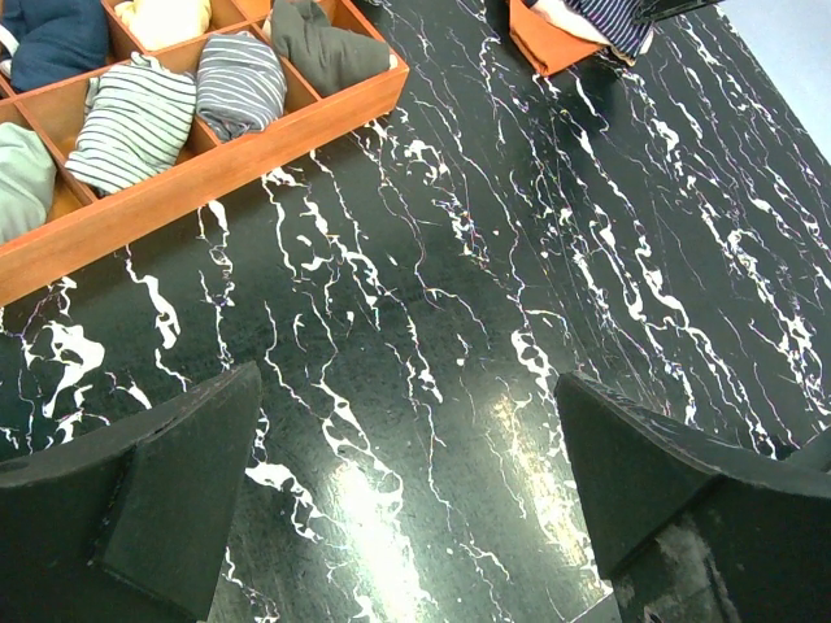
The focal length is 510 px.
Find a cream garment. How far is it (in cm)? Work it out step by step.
Pixel: (160, 25)
Opposite edges: (126, 25), (208, 25)
Apparent span = 208 − 126 = 82 px
Real span ≈ 5.9 cm
Distance from the camera = focal length × real span / apparent span = 510 × 5.9 / 82 = 36.7 cm
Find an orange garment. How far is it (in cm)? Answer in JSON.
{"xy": [549, 48], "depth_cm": 53.8}
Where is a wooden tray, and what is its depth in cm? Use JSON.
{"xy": [85, 227], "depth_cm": 29.6}
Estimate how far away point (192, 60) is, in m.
0.364
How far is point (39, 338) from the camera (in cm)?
30.2
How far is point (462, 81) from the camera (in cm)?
49.5
